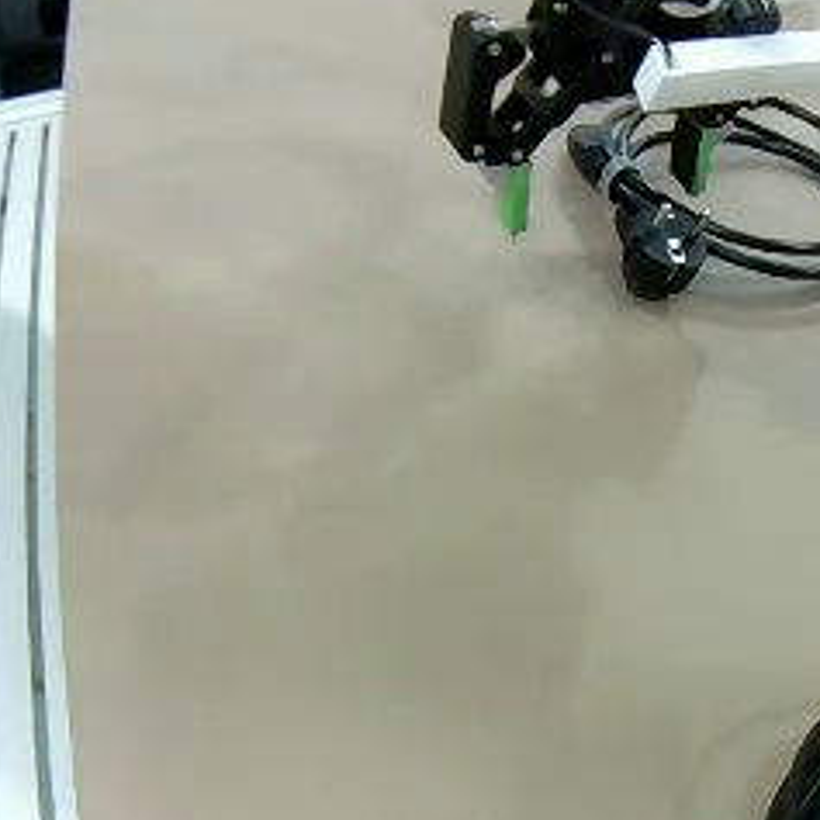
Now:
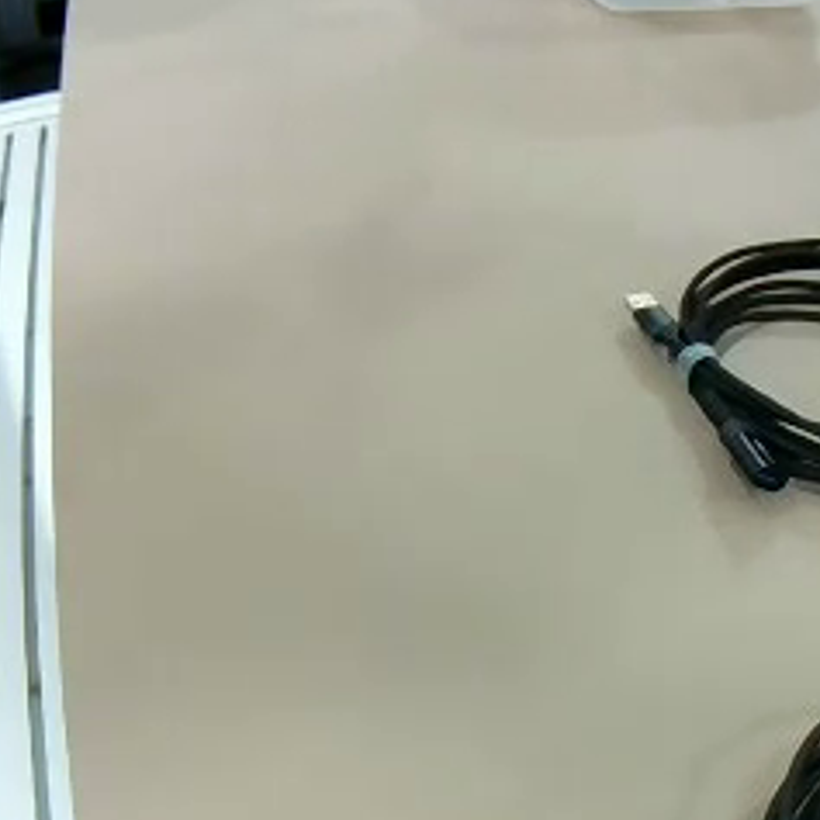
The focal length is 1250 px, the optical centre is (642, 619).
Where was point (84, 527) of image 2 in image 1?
[88, 522]
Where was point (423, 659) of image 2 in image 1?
[427, 653]
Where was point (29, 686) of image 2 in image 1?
[33, 682]
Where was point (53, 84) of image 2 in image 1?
[56, 81]
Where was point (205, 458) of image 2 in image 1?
[209, 453]
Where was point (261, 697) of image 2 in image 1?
[265, 691]
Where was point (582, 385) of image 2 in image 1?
[586, 380]
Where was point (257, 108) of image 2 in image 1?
[260, 105]
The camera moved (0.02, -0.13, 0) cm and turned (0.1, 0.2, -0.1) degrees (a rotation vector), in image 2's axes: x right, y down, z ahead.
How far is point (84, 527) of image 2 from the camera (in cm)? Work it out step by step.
Same point in image 1: (88, 522)
Lens distortion: too large to triangulate
Depth: about 44.5 cm
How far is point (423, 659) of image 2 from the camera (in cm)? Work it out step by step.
Same point in image 1: (427, 653)
Lens distortion: small
Without the rotation = (427, 653) rotated by (-0.1, -0.2, 0.1) degrees = (422, 655)
Shift in y = 655 - 659 = -4 px, too small to triangulate
Depth: about 42.4 cm
